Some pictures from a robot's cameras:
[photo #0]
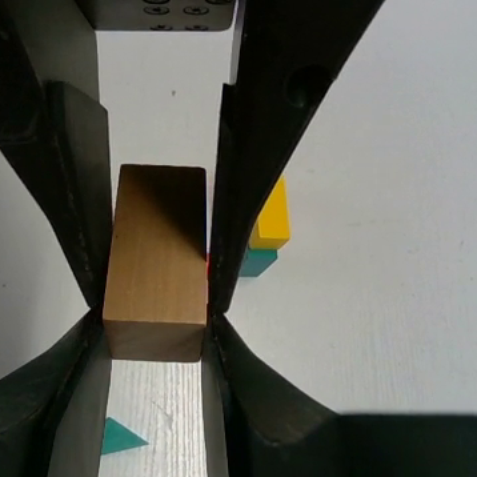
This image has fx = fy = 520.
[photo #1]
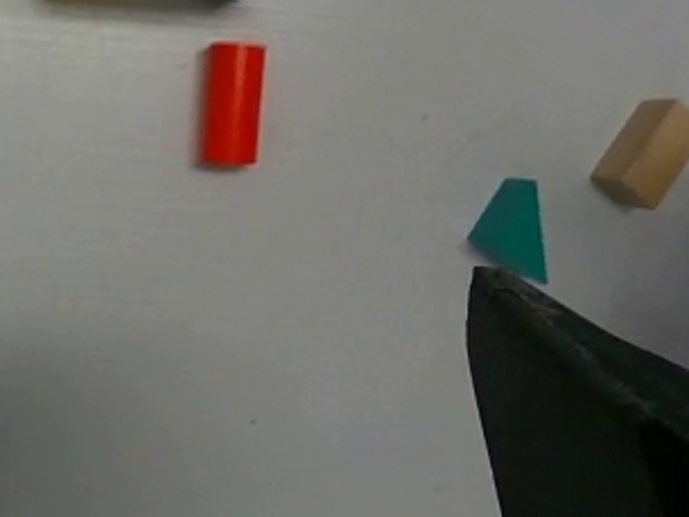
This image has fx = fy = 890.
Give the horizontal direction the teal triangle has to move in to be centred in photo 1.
Left
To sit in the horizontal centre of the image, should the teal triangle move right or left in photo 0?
Right
